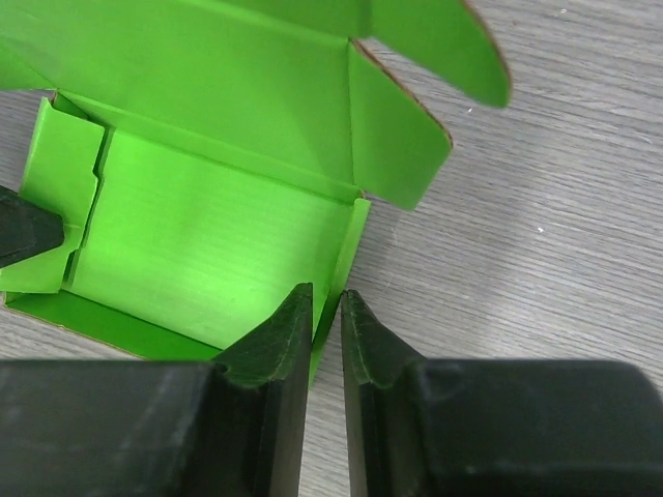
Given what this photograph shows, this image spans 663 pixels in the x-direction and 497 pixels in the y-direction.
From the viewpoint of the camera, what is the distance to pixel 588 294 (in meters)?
0.15

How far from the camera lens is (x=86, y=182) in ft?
0.54

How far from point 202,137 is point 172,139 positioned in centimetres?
1.8

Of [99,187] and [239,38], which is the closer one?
[239,38]

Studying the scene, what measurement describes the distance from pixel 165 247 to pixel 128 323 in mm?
35

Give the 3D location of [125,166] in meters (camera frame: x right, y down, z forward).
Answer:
(-0.086, -0.034, 0.167)

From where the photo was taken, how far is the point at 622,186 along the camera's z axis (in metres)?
0.15

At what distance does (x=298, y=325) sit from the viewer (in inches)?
4.12

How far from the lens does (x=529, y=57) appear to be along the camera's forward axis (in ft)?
0.50

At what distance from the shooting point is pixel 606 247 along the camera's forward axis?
15.1cm

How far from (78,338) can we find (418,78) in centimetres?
18.2

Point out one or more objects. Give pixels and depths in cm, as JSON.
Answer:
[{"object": "box", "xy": [208, 238], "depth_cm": 16.5}]

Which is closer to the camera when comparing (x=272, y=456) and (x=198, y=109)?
(x=272, y=456)

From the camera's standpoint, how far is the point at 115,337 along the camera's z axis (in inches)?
6.31

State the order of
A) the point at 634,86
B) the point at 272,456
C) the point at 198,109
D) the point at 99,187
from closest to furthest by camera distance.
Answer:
1. the point at 272,456
2. the point at 198,109
3. the point at 634,86
4. the point at 99,187

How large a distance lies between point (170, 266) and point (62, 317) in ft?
0.15

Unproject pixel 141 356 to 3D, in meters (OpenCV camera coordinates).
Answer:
(-0.074, 0.042, 0.155)

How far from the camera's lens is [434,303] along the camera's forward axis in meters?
0.16
